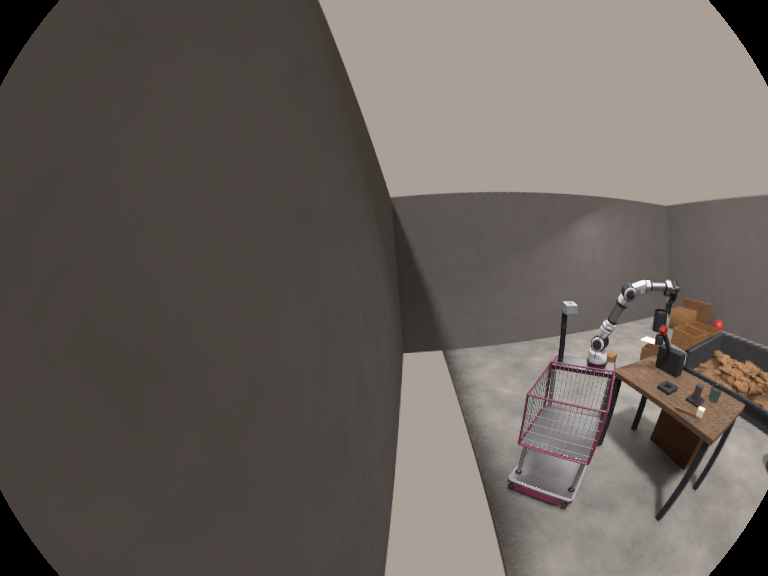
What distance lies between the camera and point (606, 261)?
3.916 meters

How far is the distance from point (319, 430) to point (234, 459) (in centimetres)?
28.4

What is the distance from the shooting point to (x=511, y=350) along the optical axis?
157.32 inches

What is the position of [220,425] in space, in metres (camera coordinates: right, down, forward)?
(-0.173, 0.146, 0.213)

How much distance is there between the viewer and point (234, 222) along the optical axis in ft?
0.914

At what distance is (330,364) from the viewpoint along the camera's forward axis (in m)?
0.608

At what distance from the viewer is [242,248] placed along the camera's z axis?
0.296 m

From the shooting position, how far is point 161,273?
166 mm

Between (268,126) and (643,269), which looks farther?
(643,269)

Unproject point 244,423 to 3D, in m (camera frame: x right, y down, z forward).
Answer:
(-0.168, 0.163, 0.254)

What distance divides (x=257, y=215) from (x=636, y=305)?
6903mm

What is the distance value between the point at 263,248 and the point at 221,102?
21.6 centimetres

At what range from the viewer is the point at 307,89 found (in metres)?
0.505

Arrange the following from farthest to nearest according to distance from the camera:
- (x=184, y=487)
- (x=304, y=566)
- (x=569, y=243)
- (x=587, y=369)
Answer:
(x=569, y=243) > (x=587, y=369) > (x=304, y=566) > (x=184, y=487)

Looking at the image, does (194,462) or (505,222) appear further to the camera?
(505,222)

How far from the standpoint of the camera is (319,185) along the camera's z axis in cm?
61.3

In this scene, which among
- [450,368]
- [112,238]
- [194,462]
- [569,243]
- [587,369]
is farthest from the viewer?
[569,243]

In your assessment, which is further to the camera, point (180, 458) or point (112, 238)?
point (180, 458)

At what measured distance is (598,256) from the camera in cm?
392.7

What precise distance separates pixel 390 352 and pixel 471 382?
65.76 inches

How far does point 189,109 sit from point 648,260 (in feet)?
23.679

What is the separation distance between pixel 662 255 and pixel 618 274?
1.889m

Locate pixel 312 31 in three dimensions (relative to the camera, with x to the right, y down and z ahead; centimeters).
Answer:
(-21.4, -76.7, 49.1)
